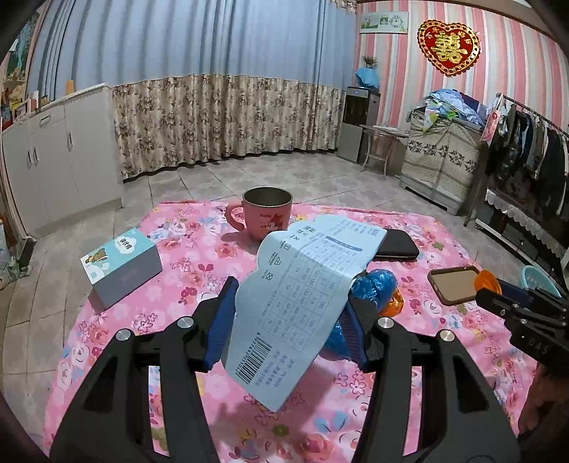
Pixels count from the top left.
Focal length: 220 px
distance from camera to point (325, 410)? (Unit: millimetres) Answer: 144 mm
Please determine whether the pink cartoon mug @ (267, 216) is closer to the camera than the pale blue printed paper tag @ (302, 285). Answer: no
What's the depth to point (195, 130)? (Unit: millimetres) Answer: 1910 mm
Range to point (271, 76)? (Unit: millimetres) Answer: 2033 mm
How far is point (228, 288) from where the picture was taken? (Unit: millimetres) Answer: 100 mm
